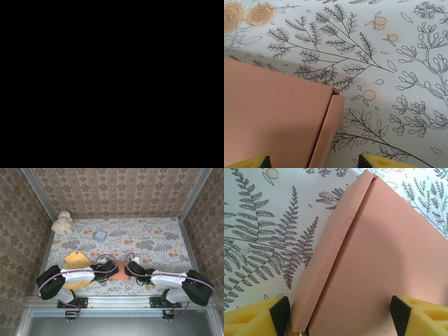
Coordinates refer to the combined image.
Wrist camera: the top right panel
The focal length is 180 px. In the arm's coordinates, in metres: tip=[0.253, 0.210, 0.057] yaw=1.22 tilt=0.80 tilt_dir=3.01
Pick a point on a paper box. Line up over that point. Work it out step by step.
Paper box: at (241, 117)
Going straight down, the gripper lands at: (319, 162)
Gap right in the image ~ -0.050 m
Gap up in the image ~ 0.028 m
Image right, in the arm's axes = (cos(yaw), sin(yaw)) = (cos(1.22), sin(1.22)) = (0.344, 0.939)
Image up, in the arm's axes = (-sin(yaw), cos(yaw)) = (-0.939, 0.344)
Move = gap right * image right + gap up * image up = -0.050 * (0.344, 0.939) + 0.028 * (-0.939, 0.344) = (-0.043, -0.037) m
Goal = tip + move = (0.253, 0.210) + (-0.043, -0.037) = (0.210, 0.173) m
Length of the move = sqrt((-0.043)**2 + (-0.037)**2) = 0.057 m
Lined up to begin with (within 0.02 m)? 0.057 >= 0.02, so no
